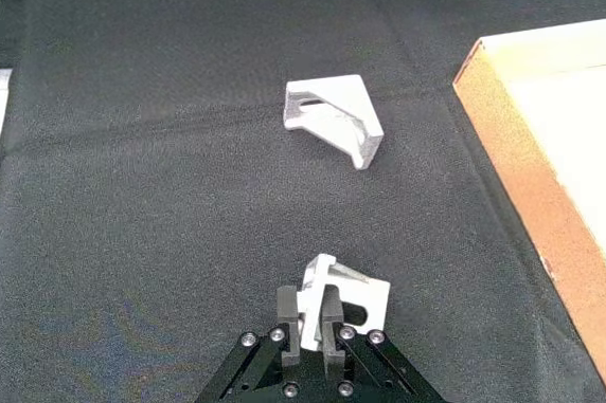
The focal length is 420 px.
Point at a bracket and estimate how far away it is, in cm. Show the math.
Position in the image: (332, 116)
Edge pixels: (289, 82), (382, 136)
Apparent span = √((382 - 289)² + (136 - 82)²) = 108 px
Real span ≈ 5.4 cm
Depth = focal length · real span / apparent span = 420 · 5.4 / 108 = 21.0 cm
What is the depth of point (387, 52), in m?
0.273
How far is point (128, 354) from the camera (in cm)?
18.3
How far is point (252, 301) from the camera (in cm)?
19.5
